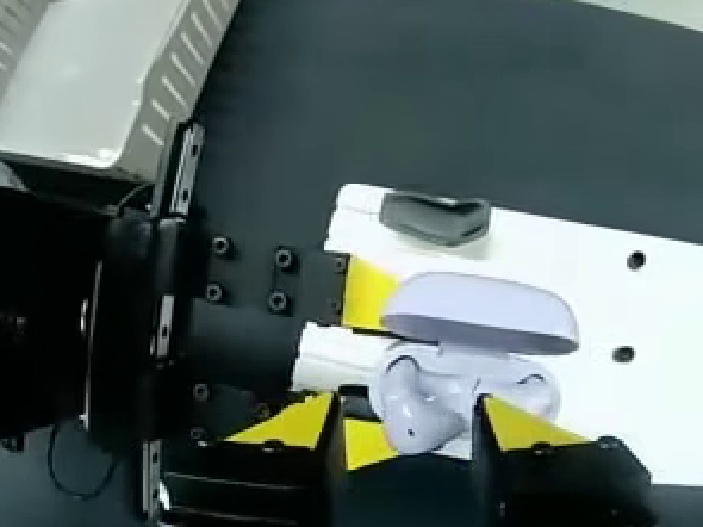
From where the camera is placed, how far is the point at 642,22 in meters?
0.323

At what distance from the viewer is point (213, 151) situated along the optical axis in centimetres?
38.2

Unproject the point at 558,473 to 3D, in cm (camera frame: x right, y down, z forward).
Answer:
(3.6, 3.9, 8.0)

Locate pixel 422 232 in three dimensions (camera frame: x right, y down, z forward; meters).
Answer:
(0.043, -0.018, 0.297)

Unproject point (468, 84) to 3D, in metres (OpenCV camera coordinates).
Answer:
(0.085, -0.131, 0.345)

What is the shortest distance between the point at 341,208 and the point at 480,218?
0.323ft

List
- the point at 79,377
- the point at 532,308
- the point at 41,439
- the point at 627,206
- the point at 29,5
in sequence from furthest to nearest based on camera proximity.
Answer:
1. the point at 29,5
2. the point at 41,439
3. the point at 627,206
4. the point at 79,377
5. the point at 532,308

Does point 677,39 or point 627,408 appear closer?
point 627,408

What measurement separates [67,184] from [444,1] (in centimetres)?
37.5

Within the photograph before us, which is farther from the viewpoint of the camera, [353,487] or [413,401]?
[353,487]

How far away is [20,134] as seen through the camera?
45.4 cm

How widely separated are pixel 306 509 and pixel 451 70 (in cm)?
34.1

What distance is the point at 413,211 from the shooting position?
0.980 ft

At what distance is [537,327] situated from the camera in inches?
4.15

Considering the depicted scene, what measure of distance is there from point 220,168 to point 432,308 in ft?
0.994

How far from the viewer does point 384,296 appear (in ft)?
0.446

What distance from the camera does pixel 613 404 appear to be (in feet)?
0.887

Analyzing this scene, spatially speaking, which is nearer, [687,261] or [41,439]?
[687,261]

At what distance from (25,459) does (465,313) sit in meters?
0.453

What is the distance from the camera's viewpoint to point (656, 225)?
0.292 meters

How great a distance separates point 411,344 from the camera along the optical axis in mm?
126

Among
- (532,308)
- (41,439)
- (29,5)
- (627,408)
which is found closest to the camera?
(532,308)

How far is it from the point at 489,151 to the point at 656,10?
1236mm
